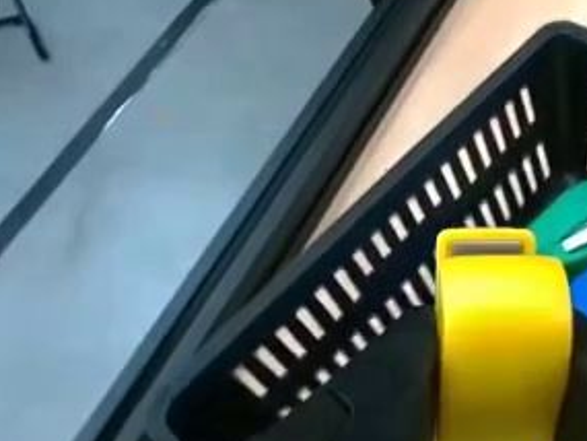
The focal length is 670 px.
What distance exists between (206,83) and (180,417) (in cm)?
158.5

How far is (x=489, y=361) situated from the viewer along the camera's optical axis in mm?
87

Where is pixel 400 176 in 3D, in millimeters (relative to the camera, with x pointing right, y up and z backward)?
(29, 12, -177)

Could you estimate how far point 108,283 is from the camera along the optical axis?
1.432 metres

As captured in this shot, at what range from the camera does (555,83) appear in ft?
0.616

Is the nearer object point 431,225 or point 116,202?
point 431,225

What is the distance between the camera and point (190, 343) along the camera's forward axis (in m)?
0.212

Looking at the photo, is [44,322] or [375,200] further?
[44,322]

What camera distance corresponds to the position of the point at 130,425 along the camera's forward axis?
7.98 inches

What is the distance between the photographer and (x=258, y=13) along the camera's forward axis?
1.796 m

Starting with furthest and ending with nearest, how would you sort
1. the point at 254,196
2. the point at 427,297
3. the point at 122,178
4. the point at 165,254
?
the point at 122,178 > the point at 165,254 > the point at 254,196 > the point at 427,297

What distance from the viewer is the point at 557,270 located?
0.291ft

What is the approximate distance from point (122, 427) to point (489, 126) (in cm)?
13.7

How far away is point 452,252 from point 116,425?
5.42 inches

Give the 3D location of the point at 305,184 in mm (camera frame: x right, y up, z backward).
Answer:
(5, 12, -234)

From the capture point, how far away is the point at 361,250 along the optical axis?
7.04 inches

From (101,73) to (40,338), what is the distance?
30.07 inches

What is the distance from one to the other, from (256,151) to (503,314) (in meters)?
1.429

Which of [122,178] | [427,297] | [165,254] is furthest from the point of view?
[122,178]

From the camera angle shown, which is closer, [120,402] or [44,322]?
[120,402]

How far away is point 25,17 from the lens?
202.6 cm

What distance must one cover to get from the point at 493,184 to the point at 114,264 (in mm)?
1329

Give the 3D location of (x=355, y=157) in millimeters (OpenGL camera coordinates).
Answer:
(24, 24, -251)
